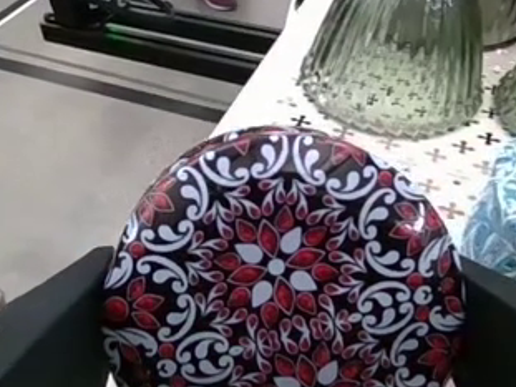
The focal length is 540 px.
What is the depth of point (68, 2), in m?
0.506
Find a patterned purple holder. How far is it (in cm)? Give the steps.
Location: (286, 288)
Edges: (118, 252), (448, 366)
Size in pixels = √((448 - 118)² + (366 - 252)²) = 349 px
Physical size ≈ 5.9 cm
Depth = focal length × physical size / size in pixels = 540 × 5.9 / 349 = 9.1 cm
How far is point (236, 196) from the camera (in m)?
0.087
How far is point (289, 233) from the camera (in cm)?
8.7
